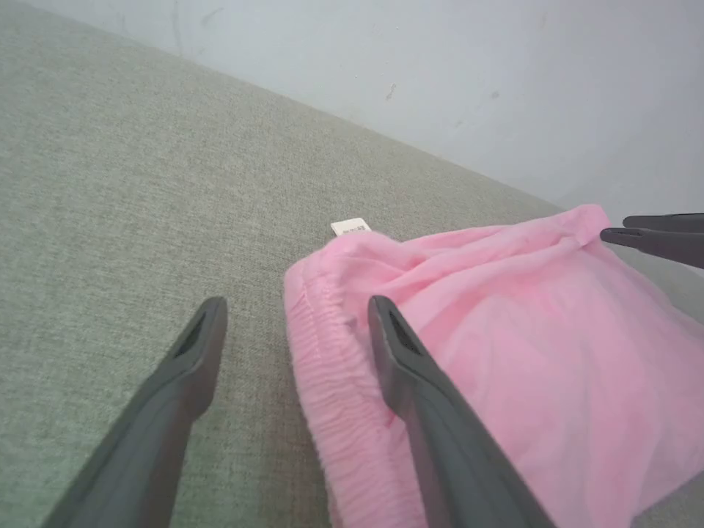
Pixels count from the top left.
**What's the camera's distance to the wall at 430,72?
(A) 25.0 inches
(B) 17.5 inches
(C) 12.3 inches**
B

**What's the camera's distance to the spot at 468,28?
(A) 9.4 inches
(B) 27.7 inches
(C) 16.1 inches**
C

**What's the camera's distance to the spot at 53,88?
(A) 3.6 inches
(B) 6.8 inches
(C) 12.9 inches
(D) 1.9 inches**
B

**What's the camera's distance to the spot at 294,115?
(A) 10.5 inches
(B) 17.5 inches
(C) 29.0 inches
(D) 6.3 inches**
A

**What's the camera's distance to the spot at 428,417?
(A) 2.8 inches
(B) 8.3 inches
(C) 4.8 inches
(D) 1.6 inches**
A

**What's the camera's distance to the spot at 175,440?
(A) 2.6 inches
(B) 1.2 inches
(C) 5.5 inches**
A

